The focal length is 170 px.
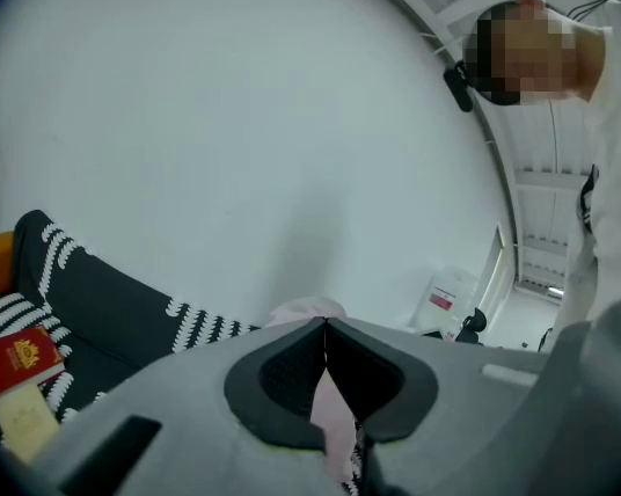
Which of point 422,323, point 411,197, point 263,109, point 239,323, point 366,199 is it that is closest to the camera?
point 263,109

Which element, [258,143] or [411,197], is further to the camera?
[411,197]

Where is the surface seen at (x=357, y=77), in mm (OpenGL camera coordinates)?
(199, 774, -565)

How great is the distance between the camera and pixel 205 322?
22.09 inches

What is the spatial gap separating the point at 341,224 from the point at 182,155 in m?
0.628

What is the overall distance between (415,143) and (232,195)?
0.945 metres

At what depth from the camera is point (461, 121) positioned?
88.7cm

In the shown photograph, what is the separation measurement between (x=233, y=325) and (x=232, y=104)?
2.573 feet

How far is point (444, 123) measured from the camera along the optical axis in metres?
0.816

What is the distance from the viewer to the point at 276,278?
2.176 ft

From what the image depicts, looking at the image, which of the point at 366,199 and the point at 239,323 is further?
the point at 366,199

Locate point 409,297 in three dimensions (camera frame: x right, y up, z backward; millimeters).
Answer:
(628, -327, -1007)

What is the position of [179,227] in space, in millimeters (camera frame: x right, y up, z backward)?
(-433, 60, -506)

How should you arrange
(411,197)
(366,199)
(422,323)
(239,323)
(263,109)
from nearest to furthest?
1. (263,109)
2. (239,323)
3. (366,199)
4. (411,197)
5. (422,323)

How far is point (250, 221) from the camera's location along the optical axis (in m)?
0.584

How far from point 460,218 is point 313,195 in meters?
1.250

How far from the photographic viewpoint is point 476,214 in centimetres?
121.7

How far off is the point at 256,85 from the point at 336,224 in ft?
2.004

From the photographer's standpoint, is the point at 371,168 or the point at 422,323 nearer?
the point at 371,168

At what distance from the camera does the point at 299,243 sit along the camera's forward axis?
663mm

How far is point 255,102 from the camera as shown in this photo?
481mm

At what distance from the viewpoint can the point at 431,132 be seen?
2.583 feet

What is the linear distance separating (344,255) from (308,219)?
0.230m
